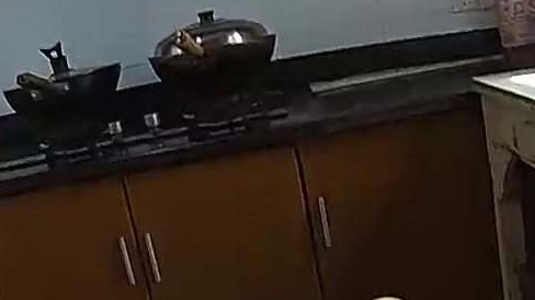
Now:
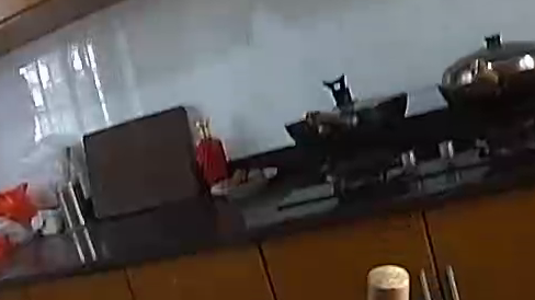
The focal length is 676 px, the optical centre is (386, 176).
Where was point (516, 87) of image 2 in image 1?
[222, 61]
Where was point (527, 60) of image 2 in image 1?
[236, 36]
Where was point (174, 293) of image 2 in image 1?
out of view
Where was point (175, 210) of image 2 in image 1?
out of view
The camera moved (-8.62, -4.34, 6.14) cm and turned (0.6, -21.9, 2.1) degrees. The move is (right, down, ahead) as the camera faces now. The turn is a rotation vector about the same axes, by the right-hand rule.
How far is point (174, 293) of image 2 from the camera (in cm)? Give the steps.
In image 1: out of view, so can't triangulate
Depth ≈ 155.4 cm
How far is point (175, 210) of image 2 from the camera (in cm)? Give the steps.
In image 1: out of view, so can't triangulate
Depth ≈ 192.0 cm
